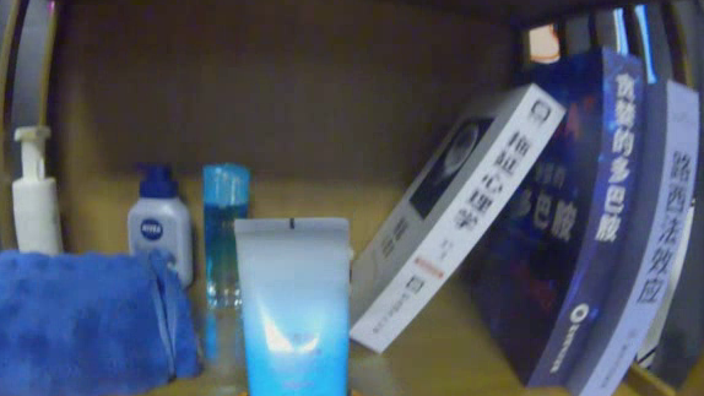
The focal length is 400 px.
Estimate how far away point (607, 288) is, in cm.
20.4
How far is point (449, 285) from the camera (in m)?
0.425
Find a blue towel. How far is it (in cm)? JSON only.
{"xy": [68, 330], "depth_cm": 19.0}
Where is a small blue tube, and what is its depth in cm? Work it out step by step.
Location: (291, 247)
Opposite edges: (246, 362), (347, 357)
Apparent size = √((347 − 246)² + (362 − 357)²) = 101 px
Real size ≈ 3.2 cm
Distance = focal length × real size / apparent size = 400 × 3.2 / 101 = 12.7 cm
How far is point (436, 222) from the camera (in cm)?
25.7
